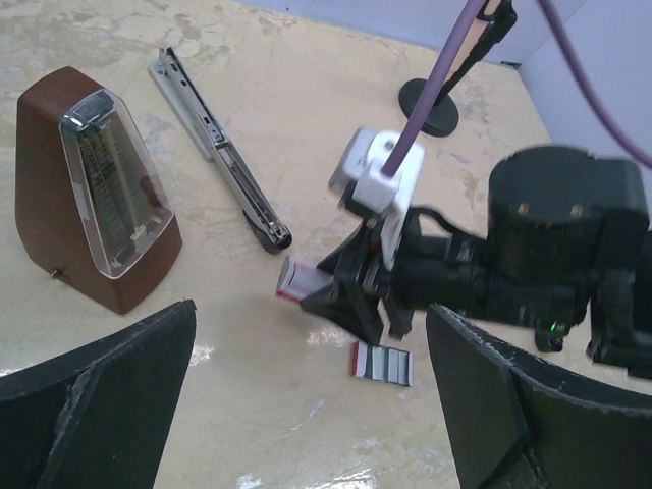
1. Given the surface at column 467, row 350 and the surface at column 463, row 31, return the one closer to the camera. Reply in plain English.
The surface at column 467, row 350 is closer.
2. Of the two, the stapler seen at column 219, row 153 and the surface at column 587, row 322, which one is farther back? Reply in plain English.
The more distant is the surface at column 587, row 322.
3. Camera distance of the surface at column 505, row 123? Reply in plain English.
Approximately 76.6 centimeters.
4. depth from camera for the surface at column 315, row 35
Reply in plain English.
It's about 63.9 centimeters away.
5. Now determine: the surface at column 63, row 222 or the surface at column 309, row 245, which is farther from the camera? Reply in plain English.
the surface at column 309, row 245
